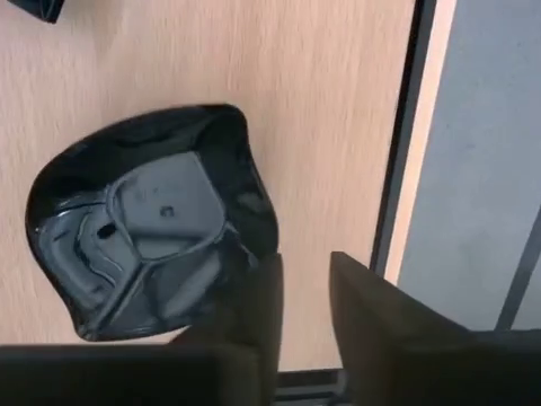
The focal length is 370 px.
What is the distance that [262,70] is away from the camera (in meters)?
0.15

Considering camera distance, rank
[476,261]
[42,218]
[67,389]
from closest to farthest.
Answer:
[67,389]
[42,218]
[476,261]

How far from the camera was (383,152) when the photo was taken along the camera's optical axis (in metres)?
0.17

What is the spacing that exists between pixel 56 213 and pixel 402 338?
0.374 ft

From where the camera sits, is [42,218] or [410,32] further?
[410,32]

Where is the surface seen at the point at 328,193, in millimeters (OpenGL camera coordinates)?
(27, 4, -172)

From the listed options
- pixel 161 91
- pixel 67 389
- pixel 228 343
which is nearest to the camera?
pixel 67 389

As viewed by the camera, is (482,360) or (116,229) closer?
(482,360)

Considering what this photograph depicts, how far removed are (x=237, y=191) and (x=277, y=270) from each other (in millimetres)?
49

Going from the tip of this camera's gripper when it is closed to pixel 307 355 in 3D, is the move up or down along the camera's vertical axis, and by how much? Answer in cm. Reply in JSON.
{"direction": "down", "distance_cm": 6.9}

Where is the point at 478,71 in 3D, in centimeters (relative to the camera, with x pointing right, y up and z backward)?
(53.6, 33.8, -93.3)

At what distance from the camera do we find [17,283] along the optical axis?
16.9 cm

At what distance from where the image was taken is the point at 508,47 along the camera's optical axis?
910mm

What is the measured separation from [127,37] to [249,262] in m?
0.10

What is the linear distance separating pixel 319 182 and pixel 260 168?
28 mm

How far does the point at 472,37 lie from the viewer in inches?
34.96

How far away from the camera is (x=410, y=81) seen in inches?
6.44

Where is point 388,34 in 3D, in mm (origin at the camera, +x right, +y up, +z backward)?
(48, 69, -149)

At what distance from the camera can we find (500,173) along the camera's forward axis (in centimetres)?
104.1

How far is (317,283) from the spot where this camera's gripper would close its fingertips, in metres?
0.09

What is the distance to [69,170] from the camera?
120 millimetres

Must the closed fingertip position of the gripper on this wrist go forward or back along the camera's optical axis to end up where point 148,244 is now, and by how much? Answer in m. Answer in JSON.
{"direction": "forward", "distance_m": 0.022}

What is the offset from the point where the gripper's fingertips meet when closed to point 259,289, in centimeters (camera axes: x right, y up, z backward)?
(-1.4, 0.1, 3.1)

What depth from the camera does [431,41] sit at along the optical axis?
170 mm

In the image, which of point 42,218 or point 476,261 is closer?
point 42,218

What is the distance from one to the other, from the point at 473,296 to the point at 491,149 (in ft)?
1.61

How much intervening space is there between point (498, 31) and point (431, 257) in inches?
25.04
